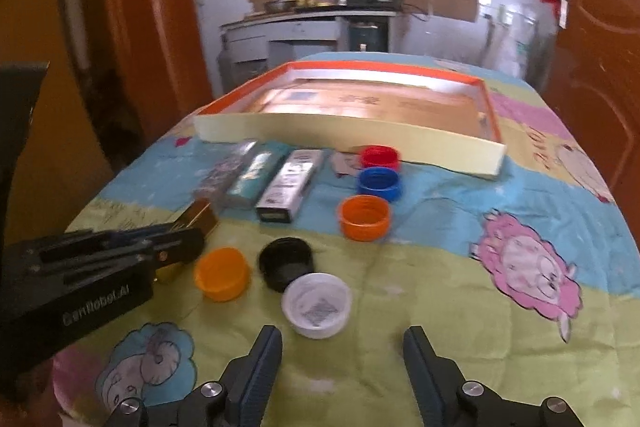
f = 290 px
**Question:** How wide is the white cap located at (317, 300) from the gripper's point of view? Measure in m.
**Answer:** Around 0.032 metres across.

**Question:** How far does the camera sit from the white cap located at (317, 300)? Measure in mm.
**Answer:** Its depth is about 138 millimetres.

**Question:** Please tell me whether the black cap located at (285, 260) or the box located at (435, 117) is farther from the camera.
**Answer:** The box.

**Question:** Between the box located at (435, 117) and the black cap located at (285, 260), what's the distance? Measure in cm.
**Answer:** Approximately 23.5 centimetres.

